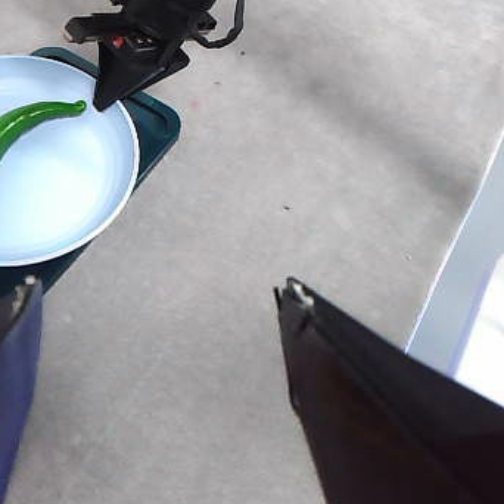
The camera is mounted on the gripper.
which direction does the plate @ (50, 212) need to go to line up with the gripper, right or left as seen in the picture?
right
Suppose the gripper extends 0.6 metres forward. Do the fingertips end up beyond the point level with the plate @ (50, 212)?
Yep.
